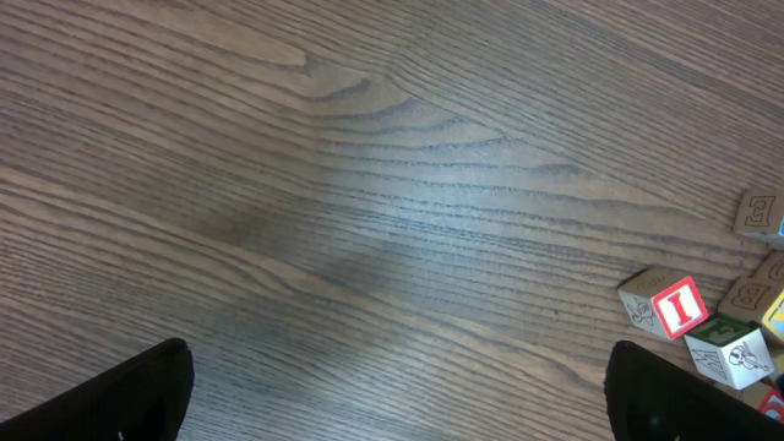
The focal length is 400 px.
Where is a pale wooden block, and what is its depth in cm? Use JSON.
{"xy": [659, 294], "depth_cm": 23.5}
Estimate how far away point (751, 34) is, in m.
0.273
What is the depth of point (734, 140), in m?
0.273
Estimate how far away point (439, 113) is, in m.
0.248
